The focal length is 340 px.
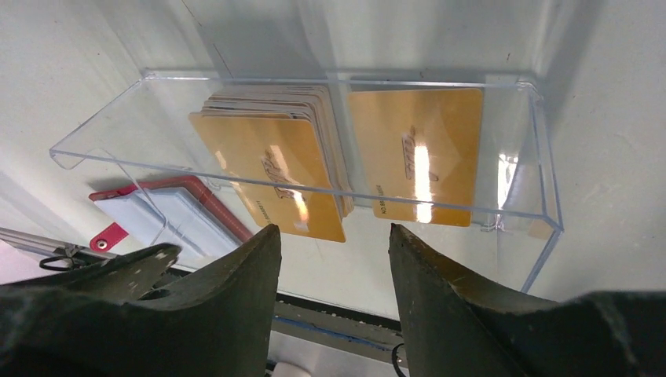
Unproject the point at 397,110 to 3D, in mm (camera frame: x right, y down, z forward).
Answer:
(26, -33, 141)

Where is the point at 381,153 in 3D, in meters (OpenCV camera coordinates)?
(0.022, -0.017, 0.161)

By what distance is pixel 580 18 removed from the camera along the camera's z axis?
0.329ft

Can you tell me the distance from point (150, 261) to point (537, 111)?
180 millimetres

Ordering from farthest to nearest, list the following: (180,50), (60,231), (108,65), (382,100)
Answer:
(60,231) → (108,65) → (180,50) → (382,100)

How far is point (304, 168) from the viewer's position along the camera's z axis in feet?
0.500

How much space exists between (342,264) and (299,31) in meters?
0.190

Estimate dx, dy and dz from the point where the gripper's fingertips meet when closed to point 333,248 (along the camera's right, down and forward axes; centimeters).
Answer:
(-0.1, 2.8, 11.1)

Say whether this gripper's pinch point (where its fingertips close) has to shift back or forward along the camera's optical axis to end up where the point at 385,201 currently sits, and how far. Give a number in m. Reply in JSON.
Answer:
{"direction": "forward", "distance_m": 0.037}

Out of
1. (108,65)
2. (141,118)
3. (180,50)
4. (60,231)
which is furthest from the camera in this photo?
(60,231)

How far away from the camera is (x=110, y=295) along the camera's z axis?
153 millimetres

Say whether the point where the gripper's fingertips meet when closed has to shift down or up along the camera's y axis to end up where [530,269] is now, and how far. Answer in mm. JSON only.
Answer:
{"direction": "down", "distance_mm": 30}

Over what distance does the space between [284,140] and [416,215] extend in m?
0.087

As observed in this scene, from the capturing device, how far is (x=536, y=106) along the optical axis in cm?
12.3

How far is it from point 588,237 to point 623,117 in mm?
72

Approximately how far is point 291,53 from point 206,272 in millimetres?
96

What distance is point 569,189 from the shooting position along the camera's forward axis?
147 millimetres

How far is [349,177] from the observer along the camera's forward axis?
18.4cm

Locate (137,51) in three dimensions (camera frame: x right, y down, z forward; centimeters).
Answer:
(-10.1, -7.0, 17.0)

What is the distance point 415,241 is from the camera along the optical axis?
0.119 metres

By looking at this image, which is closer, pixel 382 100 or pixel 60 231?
pixel 382 100

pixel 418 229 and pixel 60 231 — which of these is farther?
pixel 60 231

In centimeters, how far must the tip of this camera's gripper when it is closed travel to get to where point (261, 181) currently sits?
4.7

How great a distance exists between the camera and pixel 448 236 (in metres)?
0.202

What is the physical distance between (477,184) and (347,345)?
0.345 meters

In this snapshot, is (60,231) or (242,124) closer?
(242,124)

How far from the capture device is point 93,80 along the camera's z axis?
0.653 ft
